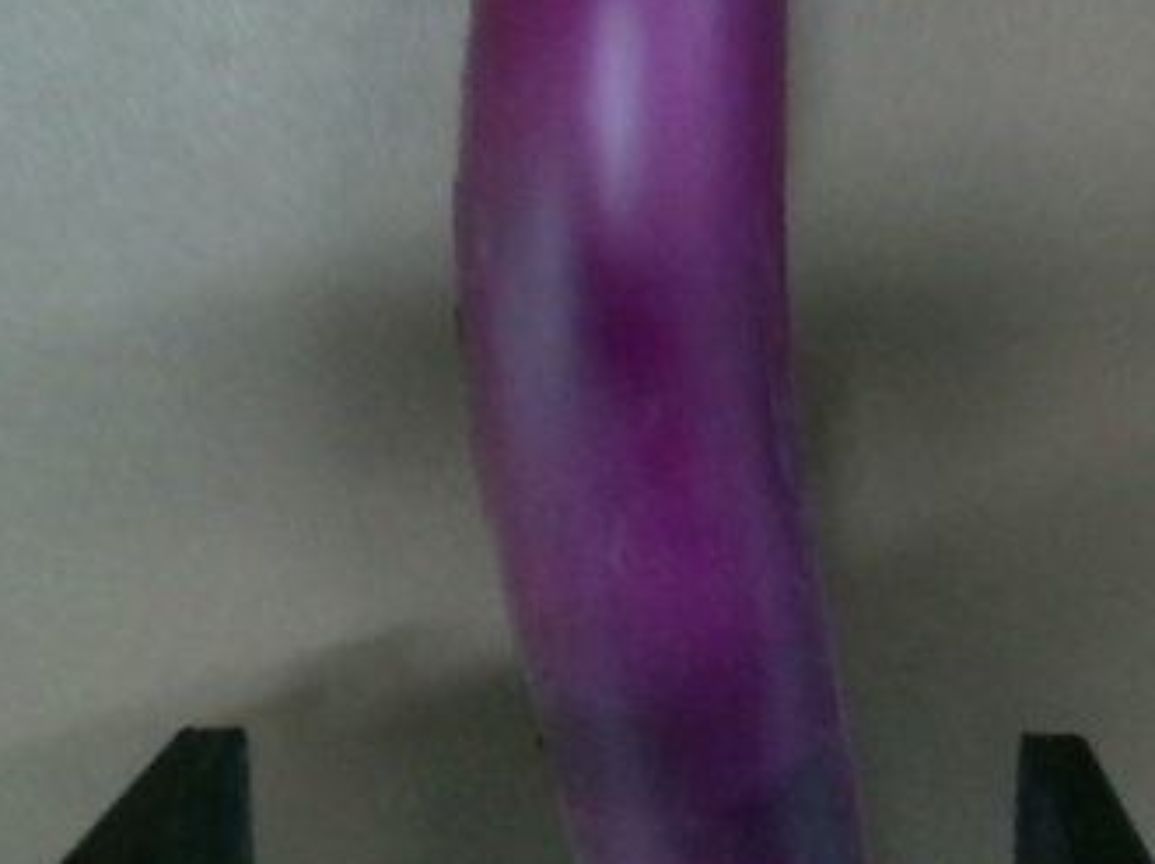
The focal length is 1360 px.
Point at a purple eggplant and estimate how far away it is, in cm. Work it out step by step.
Pixel: (621, 218)
Endpoints: (477, 431), (790, 395)
Apparent size = sqrt((790 - 477)^2 + (431 - 395)^2) = 315 px
True size: about 3.9 cm
Distance = focal length * true size / apparent size = 1360 * 3.9 / 315 = 16.8 cm
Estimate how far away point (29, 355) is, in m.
0.177
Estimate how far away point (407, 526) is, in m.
0.187
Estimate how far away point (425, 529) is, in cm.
18.8
